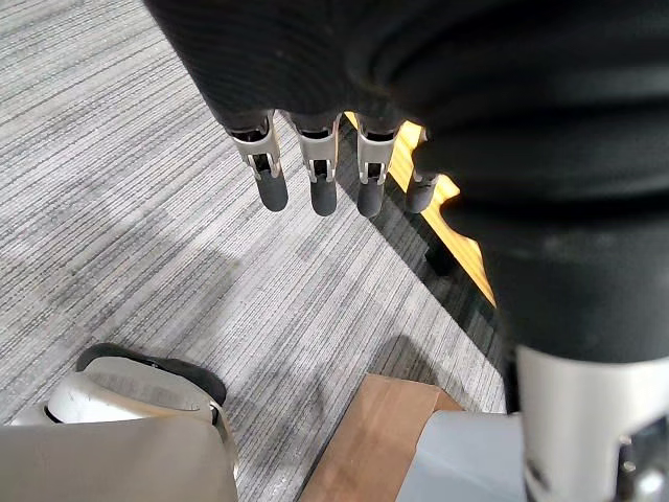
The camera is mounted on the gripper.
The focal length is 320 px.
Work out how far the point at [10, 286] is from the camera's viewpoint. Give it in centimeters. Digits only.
38.3

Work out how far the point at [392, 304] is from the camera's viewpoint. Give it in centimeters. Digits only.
67.8

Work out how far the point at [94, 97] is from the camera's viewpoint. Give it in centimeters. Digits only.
47.7

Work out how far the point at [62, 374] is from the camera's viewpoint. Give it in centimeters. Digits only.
39.2

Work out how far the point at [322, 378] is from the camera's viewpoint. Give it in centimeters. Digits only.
56.4

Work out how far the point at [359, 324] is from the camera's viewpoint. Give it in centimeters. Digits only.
62.4

